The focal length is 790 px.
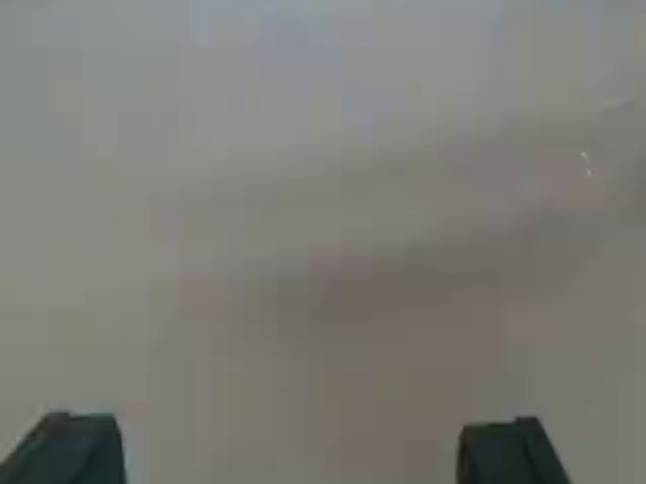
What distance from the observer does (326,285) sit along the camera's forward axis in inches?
22.81

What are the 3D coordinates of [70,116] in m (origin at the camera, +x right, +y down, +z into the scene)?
(-0.178, -0.089, 0.554)

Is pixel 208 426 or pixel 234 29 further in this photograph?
pixel 208 426

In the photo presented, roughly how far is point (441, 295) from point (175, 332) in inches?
7.81

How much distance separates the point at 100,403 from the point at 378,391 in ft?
0.69

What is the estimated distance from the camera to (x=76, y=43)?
1.774ft

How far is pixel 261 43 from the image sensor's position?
0.54 meters

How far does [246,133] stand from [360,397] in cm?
21.6

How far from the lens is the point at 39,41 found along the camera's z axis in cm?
54.1

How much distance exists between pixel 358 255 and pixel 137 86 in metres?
0.20

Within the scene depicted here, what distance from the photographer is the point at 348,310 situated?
58.4cm

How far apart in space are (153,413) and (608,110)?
40.2 cm

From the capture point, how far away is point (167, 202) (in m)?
0.57

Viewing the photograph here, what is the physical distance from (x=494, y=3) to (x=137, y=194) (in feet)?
0.93

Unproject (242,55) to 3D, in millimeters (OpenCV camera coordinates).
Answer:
(-55, -129, 539)

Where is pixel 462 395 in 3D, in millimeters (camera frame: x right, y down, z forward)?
(105, 115, 598)

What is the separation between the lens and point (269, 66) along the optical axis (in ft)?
1.77

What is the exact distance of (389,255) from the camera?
22.51 inches

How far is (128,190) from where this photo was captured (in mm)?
566
